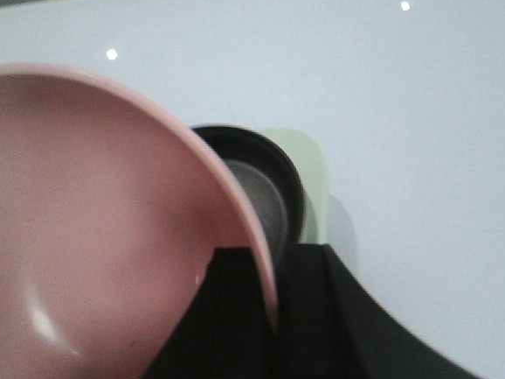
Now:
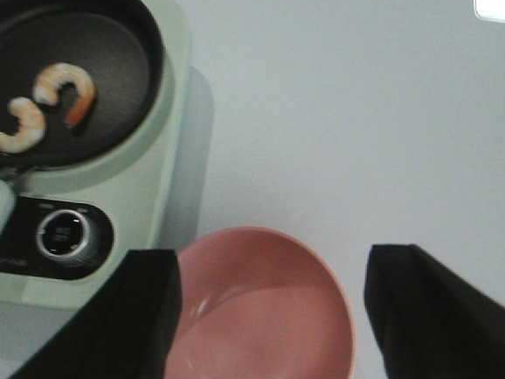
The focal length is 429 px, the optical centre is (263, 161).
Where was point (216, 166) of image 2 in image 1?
hidden
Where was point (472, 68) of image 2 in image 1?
out of view
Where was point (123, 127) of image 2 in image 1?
hidden
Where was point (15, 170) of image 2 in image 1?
hidden
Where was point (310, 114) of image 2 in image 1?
[479, 228]
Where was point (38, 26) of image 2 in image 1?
hidden
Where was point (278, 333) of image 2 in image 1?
out of view
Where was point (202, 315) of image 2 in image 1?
out of view
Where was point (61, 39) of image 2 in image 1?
hidden
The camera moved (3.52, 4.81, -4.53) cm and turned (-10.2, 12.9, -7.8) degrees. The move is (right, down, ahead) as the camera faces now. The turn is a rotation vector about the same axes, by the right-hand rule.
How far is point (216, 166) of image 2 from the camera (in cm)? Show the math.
In image 1: hidden, so can't triangulate
Estimated depth ≈ 36.9 cm
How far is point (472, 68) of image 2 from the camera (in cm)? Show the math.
In image 1: out of view, so can't triangulate
Estimated depth ≈ 41.5 cm
